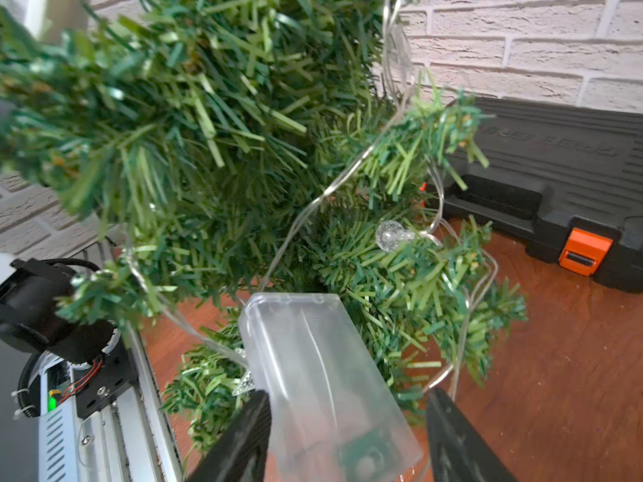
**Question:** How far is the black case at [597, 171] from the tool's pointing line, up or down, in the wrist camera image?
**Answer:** up: 1.0 cm

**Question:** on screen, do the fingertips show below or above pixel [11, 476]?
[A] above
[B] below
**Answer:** A

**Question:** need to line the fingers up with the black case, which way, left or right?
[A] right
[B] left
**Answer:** A

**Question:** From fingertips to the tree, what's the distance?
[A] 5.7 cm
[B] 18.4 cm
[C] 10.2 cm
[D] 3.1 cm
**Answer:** C

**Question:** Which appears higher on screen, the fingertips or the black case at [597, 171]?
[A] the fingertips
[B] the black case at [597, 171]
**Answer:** B

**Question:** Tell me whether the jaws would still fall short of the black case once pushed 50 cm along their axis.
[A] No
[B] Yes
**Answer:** A

